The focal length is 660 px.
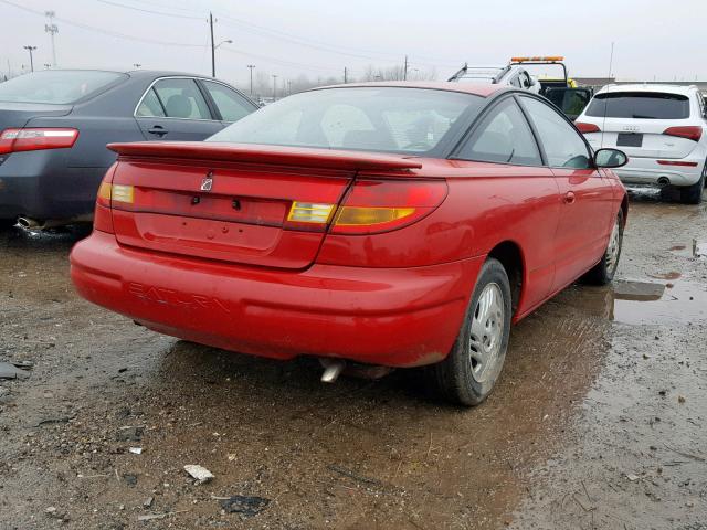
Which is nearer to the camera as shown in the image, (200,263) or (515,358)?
(200,263)

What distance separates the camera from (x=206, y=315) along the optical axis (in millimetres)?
2439

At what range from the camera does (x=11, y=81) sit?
600 centimetres

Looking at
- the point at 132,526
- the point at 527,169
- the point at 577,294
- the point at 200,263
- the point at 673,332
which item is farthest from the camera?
the point at 577,294

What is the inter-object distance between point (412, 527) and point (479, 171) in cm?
144

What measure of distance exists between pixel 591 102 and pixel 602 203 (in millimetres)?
6102

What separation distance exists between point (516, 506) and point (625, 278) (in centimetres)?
372

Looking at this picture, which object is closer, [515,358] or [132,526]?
[132,526]

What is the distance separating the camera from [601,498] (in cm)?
232

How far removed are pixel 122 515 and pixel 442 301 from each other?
1316mm

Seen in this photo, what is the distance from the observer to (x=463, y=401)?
9.53 feet

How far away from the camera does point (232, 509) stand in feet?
7.19

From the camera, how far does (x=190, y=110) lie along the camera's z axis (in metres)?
6.18

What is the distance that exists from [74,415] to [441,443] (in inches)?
60.7

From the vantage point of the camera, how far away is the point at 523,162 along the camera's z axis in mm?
3318

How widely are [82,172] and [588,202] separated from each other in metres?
3.72

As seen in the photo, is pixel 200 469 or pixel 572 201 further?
pixel 572 201

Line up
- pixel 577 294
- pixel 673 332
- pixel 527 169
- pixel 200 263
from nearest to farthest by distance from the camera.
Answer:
pixel 200 263 → pixel 527 169 → pixel 673 332 → pixel 577 294

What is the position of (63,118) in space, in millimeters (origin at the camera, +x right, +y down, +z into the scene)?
(-2220, -1121, 5039)

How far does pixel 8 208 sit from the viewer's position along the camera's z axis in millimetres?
4941

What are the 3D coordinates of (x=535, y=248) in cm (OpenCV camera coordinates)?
(90, -8, 327)

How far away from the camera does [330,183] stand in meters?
2.36

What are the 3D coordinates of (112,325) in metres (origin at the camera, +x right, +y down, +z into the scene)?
(-1.44, 0.36, 3.92)
